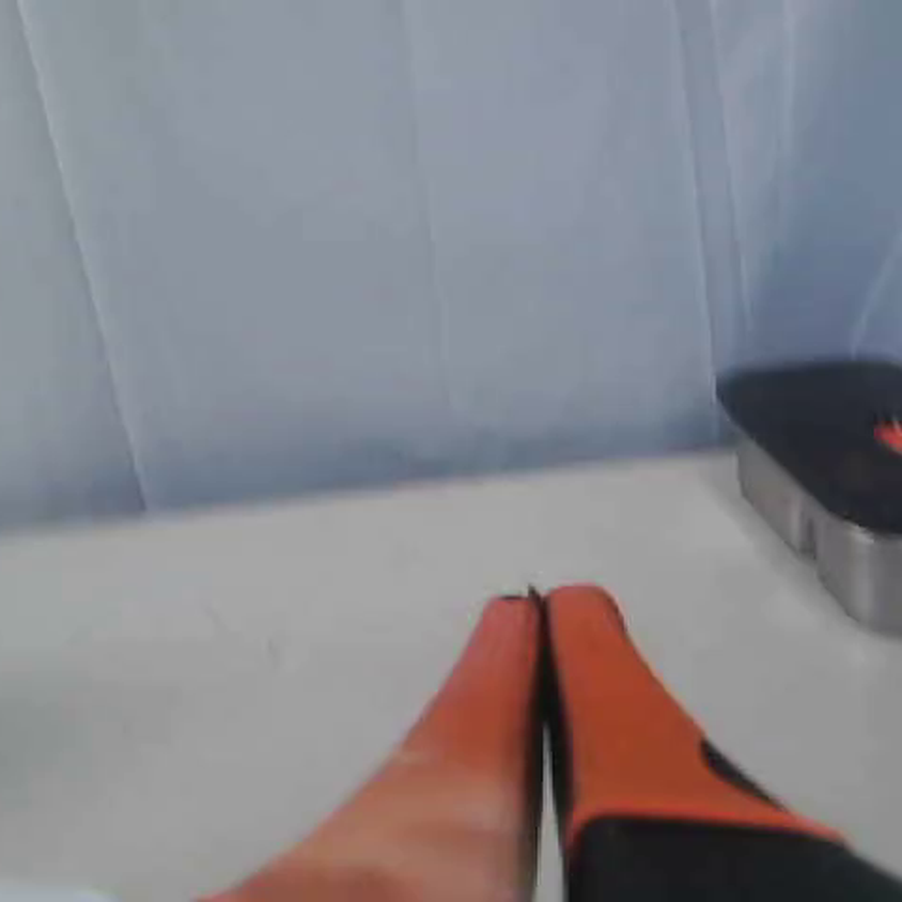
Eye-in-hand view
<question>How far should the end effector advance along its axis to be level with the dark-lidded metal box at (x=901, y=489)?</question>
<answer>About 36.1cm.</answer>
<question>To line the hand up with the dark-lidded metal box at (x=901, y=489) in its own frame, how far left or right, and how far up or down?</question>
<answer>Right by 20.0cm and down by 14.3cm.</answer>
